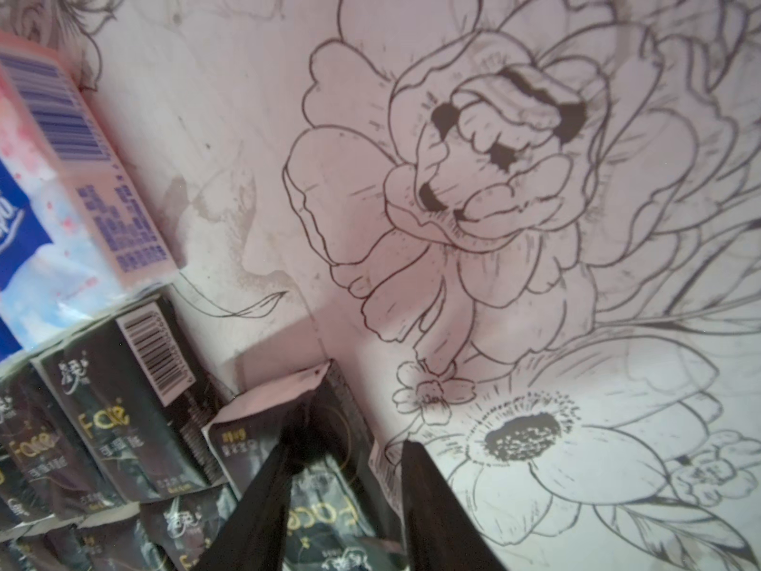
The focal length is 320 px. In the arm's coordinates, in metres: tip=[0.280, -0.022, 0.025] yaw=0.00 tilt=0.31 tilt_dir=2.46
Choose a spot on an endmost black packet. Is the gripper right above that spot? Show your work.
Endmost black packet: pixel (322, 513)
Spot straight below the gripper: (349, 462)
Gap right in the image ≈ -0.007 m
Gap up in the image ≈ -0.013 m
Image right, in the arm's axes = (cos(yaw), sin(yaw)) = (cos(0.00), sin(0.00)) = (1.000, 0.000)
Image up, in the arm's axes = (-sin(yaw), cos(yaw)) = (0.000, 1.000)
Move = gap right * image right + gap up * image up = -0.007 * (1.000, 0.000) + (-0.013) * (0.000, 1.000) = (-0.007, -0.013) m
Target = tip + move = (0.280, -0.022) + (-0.007, -0.013) = (0.273, -0.035) m
Distance to move = sqrt((-0.007)^2 + (-0.013)^2) = 0.015 m
Lined up (within 0.02 m)? 0.015 < 0.02, so yes
